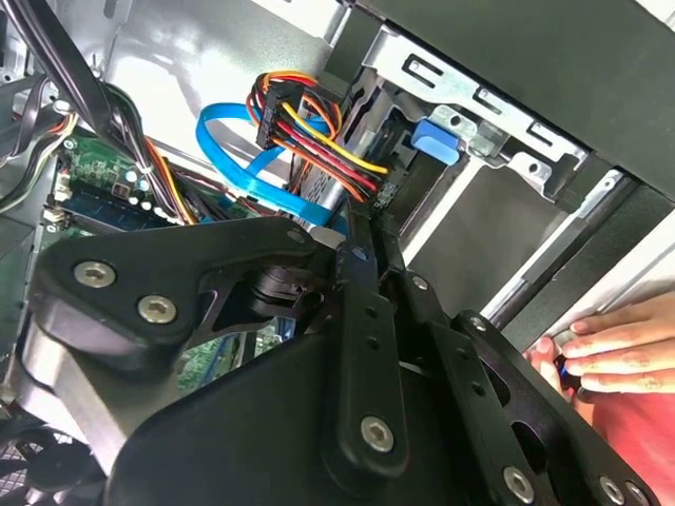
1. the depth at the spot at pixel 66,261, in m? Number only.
0.073
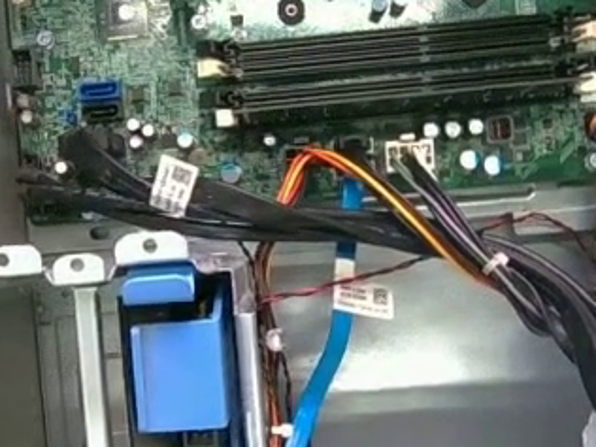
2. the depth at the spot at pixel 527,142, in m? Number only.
0.323
